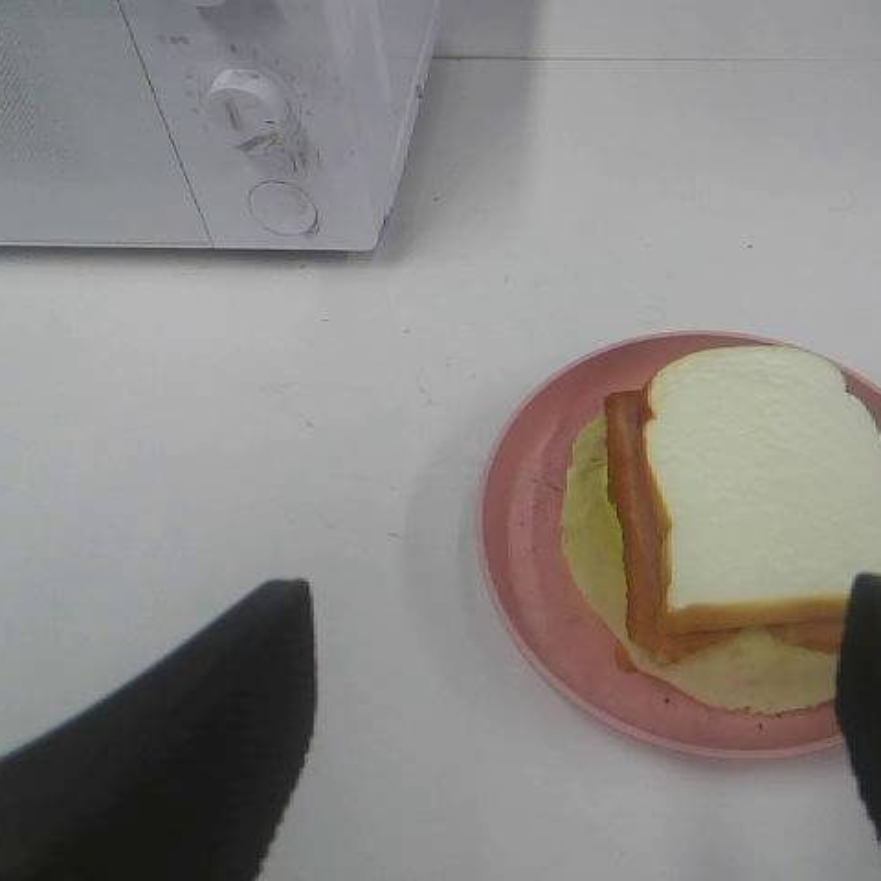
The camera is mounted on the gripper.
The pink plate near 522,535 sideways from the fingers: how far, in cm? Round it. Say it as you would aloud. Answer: Two centimetres left
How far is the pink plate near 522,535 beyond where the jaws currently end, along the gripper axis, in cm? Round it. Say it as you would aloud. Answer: Twenty-five centimetres
